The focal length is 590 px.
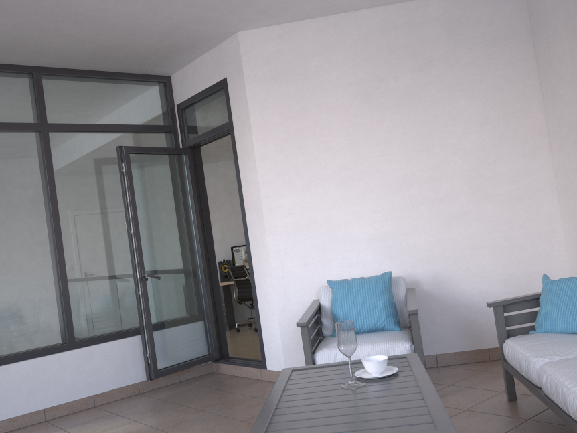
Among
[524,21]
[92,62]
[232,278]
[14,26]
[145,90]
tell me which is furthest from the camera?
[232,278]

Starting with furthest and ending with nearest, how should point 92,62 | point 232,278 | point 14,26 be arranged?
1. point 232,278
2. point 92,62
3. point 14,26

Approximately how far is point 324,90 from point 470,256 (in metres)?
1.76

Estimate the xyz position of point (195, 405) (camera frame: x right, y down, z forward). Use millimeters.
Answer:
(-714, 1443, 4532)

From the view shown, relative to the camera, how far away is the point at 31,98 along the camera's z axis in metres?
4.98

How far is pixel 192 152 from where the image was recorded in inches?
226

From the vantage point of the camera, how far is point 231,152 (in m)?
9.08

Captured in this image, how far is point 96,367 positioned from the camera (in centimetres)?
499

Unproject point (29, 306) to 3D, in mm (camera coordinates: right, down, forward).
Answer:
(-2085, 721, 4773)

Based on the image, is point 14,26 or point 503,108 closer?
point 14,26

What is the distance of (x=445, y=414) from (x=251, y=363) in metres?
3.30

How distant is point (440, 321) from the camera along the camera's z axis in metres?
4.65

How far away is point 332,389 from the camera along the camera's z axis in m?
2.60

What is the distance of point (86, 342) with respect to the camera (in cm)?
499

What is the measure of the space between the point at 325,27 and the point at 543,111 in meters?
1.83

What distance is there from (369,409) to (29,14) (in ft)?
11.3

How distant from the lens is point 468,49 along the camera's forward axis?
4.68 m

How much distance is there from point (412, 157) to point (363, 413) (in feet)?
9.38

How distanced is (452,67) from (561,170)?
3.78 feet

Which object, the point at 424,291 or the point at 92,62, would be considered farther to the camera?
the point at 92,62

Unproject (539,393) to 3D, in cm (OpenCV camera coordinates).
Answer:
(122, 86, 287)

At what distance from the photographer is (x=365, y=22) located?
4773 millimetres

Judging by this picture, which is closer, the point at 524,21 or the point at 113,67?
the point at 524,21
